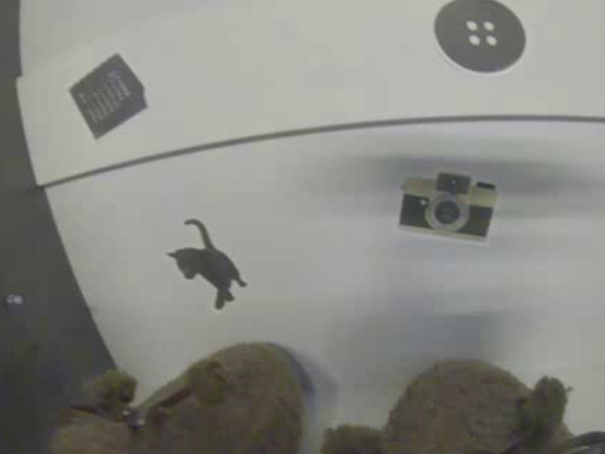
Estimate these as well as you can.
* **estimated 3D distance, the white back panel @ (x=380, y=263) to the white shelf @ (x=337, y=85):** 9.4 centimeters
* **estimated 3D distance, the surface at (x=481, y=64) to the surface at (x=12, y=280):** 24.1 centimeters
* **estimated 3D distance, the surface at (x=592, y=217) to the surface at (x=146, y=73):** 22.0 centimeters
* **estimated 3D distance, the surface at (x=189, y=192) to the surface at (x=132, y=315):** 9.4 centimeters
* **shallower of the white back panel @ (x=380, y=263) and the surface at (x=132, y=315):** the white back panel @ (x=380, y=263)
